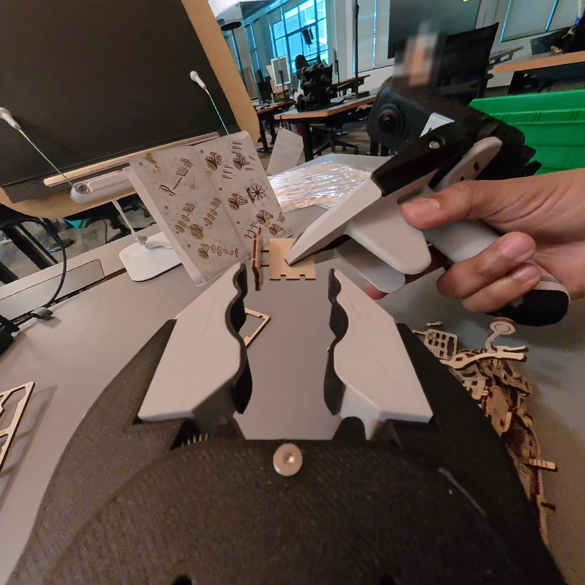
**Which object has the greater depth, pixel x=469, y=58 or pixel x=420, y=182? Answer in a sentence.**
For pixel x=469, y=58 versus pixel x=420, y=182, the deeper object is pixel x=469, y=58.

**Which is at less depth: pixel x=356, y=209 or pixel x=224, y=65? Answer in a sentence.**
Pixel x=356, y=209 and pixel x=224, y=65 differ in depth, and the closer of them is pixel x=356, y=209.

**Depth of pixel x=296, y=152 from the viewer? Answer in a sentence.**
The distance from the camera to pixel x=296, y=152 is 2.552 m.

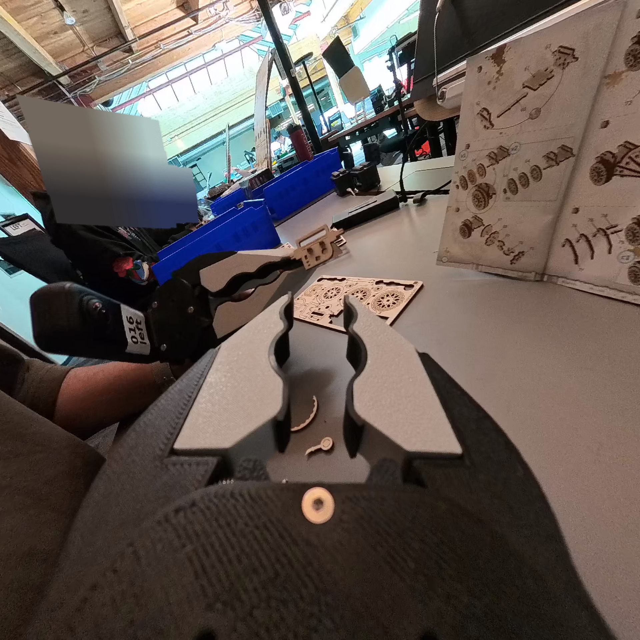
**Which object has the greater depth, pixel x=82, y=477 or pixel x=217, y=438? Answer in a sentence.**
For pixel x=82, y=477 versus pixel x=217, y=438, the deeper object is pixel x=82, y=477.

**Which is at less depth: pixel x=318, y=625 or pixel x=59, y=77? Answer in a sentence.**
Pixel x=318, y=625 and pixel x=59, y=77 differ in depth, and the closer of them is pixel x=318, y=625.

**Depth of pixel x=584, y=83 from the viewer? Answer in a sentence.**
The distance from the camera to pixel x=584, y=83 is 0.170 m.

